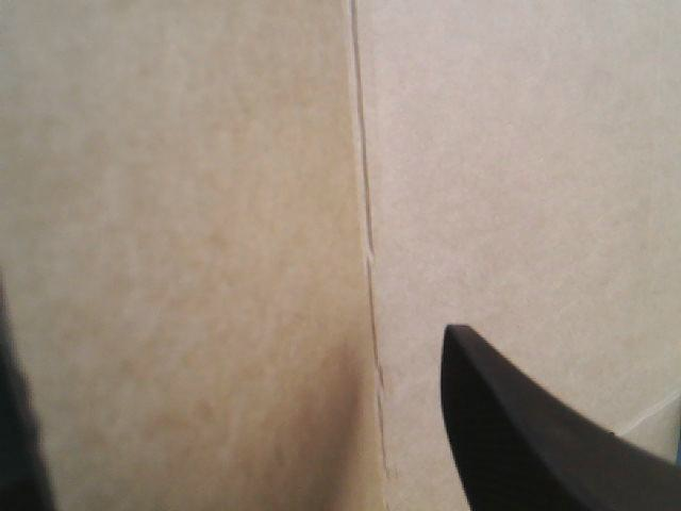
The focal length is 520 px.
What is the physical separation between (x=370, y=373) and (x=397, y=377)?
11mm

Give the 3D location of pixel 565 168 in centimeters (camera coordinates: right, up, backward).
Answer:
(7.8, 2.1, -18.1)

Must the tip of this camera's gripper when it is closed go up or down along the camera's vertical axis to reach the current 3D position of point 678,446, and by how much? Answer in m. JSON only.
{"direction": "down", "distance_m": 0.077}

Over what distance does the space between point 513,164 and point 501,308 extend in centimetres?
4.8

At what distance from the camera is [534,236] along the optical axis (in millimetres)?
178

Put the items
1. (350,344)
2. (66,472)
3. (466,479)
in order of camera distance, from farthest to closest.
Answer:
(350,344) > (466,479) > (66,472)

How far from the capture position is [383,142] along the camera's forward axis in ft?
0.457

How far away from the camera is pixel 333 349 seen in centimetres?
14.1

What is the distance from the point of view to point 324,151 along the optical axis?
0.130 metres

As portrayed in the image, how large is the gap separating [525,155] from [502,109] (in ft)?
0.061

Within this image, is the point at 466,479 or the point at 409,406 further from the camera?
the point at 409,406

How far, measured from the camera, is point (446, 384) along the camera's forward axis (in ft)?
0.375

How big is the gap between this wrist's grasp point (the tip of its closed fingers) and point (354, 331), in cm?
2.5

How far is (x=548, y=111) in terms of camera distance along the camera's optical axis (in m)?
0.171

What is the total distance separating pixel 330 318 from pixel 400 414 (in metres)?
0.043

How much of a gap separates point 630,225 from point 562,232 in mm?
42

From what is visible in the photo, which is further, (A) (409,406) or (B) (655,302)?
(B) (655,302)

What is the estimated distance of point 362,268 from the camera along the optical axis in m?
0.143

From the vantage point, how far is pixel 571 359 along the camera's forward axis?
0.203m

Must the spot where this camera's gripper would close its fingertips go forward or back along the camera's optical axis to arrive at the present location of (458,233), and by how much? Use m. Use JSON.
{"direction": "forward", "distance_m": 0.040}

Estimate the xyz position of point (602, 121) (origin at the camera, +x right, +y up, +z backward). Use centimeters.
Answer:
(9.4, 3.8, -18.7)

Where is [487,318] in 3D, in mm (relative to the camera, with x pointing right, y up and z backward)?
(50, -29, -173)

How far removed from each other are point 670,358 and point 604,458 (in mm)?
215

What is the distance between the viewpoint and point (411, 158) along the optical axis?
145 mm

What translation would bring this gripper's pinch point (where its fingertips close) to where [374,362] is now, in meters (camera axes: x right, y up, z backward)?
(0.009, -0.007, -0.030)

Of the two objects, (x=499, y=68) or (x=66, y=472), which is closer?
(x=66, y=472)

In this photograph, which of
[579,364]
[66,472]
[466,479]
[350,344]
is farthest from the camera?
[579,364]
